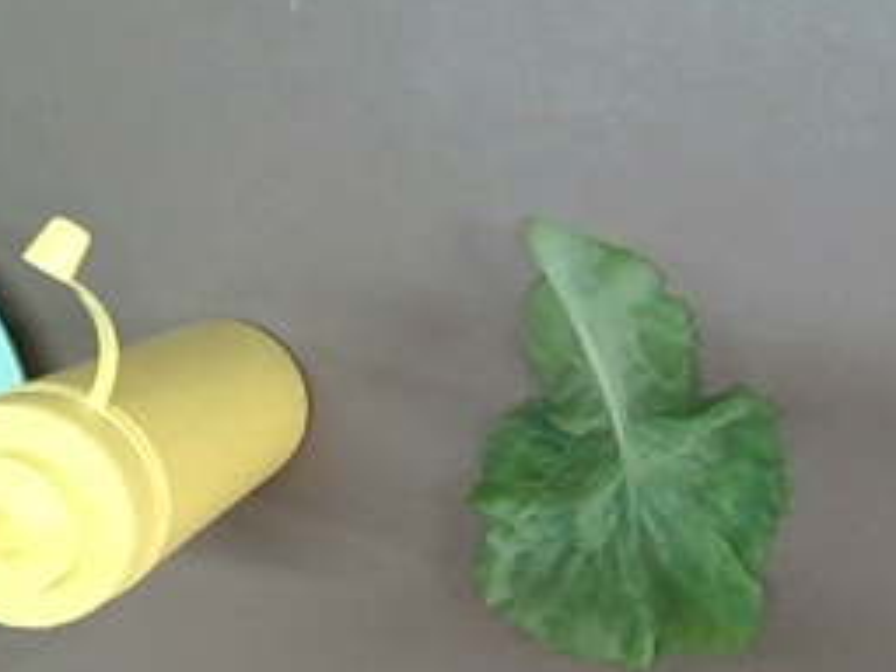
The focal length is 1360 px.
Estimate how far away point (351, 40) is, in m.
0.48
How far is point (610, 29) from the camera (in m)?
0.47
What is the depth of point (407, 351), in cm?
50.4
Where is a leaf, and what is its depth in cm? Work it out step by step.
Location: (631, 495)
Edges: (595, 658), (671, 295)
Size in pixels = sqrt((671 - 595)^2 + (658 - 295)^2) = 371 px
Actual size ≈ 14.2 cm
Distance = focal length * actual size / size in pixels = 1360 * 14.2 / 371 = 52.1 cm
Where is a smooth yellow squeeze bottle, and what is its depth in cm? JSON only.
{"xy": [71, 484], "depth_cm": 35.0}
